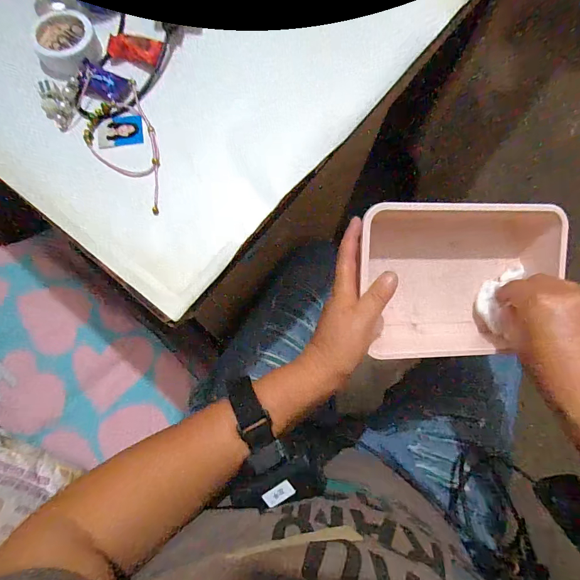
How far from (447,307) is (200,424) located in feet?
0.903

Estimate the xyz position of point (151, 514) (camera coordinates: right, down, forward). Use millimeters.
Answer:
(-102, 165, 266)

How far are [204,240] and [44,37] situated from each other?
21.8 centimetres

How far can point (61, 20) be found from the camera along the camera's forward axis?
0.999ft

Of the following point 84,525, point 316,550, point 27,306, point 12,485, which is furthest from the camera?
point 27,306

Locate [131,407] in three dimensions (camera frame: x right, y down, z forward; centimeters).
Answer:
(-23.0, 17.0, 52.6)

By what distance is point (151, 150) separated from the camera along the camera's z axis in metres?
0.298

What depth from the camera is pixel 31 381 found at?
21.96 inches

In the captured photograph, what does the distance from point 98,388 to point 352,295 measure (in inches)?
16.30

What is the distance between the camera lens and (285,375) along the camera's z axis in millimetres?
308

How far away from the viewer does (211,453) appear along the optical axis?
0.983 feet

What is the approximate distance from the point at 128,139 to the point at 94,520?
0.954ft

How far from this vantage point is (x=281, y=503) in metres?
0.271

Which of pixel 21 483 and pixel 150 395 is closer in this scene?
pixel 21 483

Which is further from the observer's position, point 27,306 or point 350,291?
point 27,306

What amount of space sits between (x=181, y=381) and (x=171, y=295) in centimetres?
31.4

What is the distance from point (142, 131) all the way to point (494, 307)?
375 millimetres

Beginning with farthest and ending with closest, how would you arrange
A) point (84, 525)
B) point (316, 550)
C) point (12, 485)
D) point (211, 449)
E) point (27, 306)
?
point (27, 306) > point (12, 485) > point (211, 449) > point (84, 525) > point (316, 550)

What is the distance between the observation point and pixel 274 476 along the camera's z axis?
28.0 cm

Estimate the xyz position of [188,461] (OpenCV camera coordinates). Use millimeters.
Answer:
(-83, 139, 295)

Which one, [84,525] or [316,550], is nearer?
[316,550]

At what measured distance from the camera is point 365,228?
0.316m

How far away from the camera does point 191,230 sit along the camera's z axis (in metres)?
0.287
